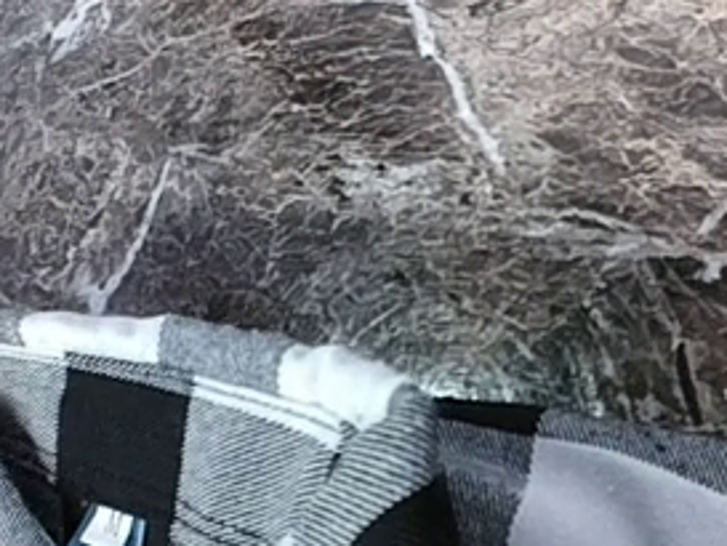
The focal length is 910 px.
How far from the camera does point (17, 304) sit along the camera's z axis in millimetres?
286

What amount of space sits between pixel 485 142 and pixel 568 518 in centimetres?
10.0

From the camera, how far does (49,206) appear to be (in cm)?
29.2

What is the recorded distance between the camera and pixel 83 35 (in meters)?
0.314

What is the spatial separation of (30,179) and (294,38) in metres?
0.111

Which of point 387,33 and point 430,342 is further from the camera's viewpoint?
point 387,33

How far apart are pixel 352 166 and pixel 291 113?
0.097 ft

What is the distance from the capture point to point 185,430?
0.537 feet

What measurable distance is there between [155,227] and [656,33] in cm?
14.6

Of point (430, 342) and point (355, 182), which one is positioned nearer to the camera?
point (430, 342)

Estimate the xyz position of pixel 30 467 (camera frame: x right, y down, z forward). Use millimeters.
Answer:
(-76, 41, 194)

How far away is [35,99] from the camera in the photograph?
31.8 cm

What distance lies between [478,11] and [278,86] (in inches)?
2.38

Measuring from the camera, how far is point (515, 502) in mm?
143

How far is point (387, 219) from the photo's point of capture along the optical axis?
0.716ft

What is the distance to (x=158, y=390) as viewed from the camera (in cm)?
17.0

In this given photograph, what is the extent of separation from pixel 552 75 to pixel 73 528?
0.147 m

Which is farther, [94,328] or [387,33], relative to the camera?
[387,33]

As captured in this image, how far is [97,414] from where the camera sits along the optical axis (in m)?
0.180

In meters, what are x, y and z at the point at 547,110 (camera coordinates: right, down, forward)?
(0.041, -0.038, 0.205)

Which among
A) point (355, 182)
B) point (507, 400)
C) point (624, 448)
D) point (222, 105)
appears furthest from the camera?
point (222, 105)

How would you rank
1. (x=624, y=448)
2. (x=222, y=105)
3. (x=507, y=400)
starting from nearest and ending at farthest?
(x=624, y=448) → (x=507, y=400) → (x=222, y=105)

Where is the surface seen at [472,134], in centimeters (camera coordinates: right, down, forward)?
(2.5, -3.3, 21.4)
